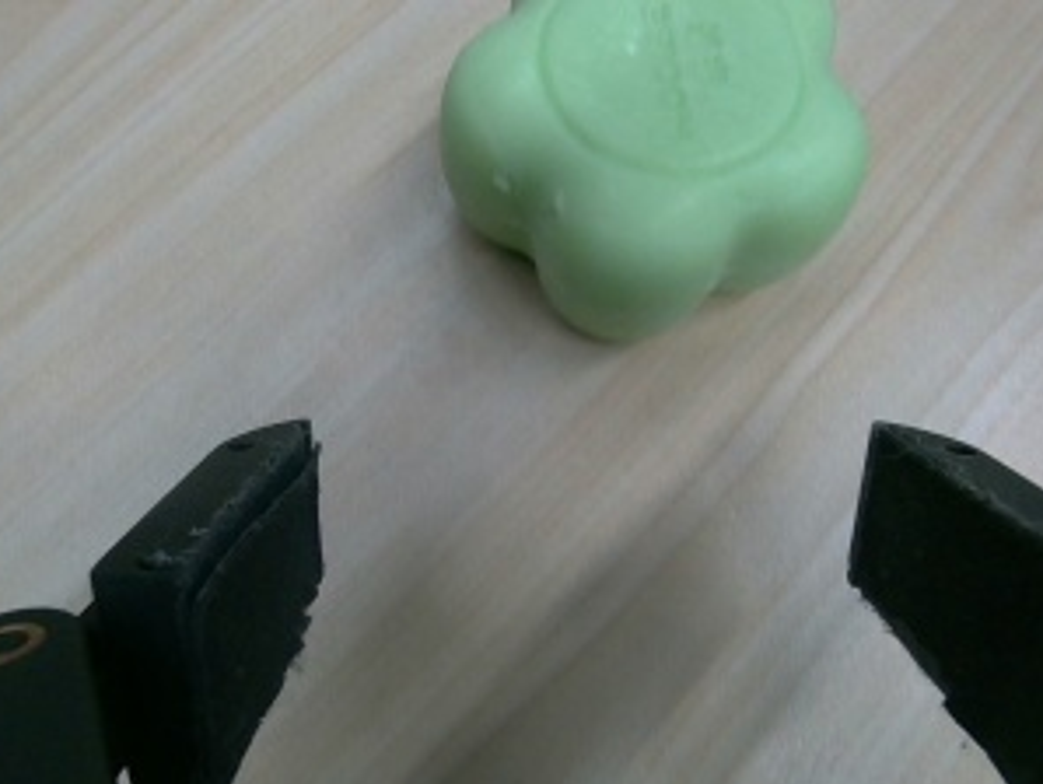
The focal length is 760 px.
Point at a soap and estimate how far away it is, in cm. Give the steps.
Location: (656, 148)
Opposite edges: (446, 171), (862, 171)
Span in the image = 862 - 446 = 416 px
Real span ≈ 6.2 cm
Depth = focal length * real span / span in the image = 760 * 6.2 / 416 = 11.3 cm
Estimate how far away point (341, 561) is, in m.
0.125
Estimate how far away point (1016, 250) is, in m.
0.142
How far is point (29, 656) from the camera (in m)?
0.060
